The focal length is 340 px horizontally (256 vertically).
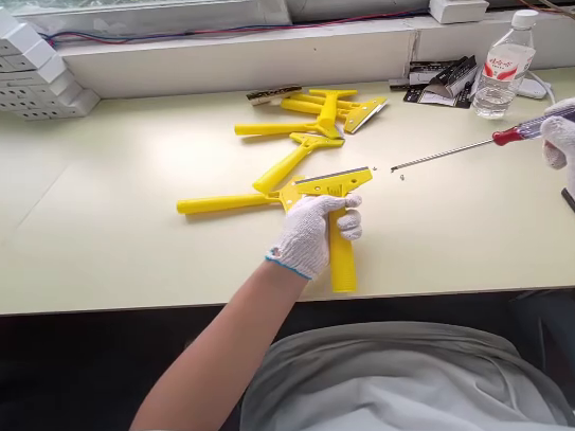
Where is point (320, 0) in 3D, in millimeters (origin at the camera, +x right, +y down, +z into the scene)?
(63, -574, 604)

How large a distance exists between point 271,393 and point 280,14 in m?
0.843

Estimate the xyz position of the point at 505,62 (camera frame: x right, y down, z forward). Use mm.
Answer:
(333, -310, 430)

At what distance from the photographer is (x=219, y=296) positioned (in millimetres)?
519

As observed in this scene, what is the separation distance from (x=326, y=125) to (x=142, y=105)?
45.8 centimetres

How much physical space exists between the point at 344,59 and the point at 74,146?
1.909 feet

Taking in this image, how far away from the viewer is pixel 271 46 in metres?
0.621

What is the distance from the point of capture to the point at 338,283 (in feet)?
1.311

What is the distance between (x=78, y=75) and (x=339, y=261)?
0.788 m

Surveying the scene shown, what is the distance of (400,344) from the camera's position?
48.4 cm

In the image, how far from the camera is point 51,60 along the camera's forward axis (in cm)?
68.1

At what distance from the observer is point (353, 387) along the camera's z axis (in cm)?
44.8

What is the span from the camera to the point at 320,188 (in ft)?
1.385

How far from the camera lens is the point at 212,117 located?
0.707m

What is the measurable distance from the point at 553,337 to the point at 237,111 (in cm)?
76.1

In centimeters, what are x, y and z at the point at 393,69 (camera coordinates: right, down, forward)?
(22.4, -41.3, 64.3)

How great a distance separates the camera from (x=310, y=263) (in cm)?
38.8
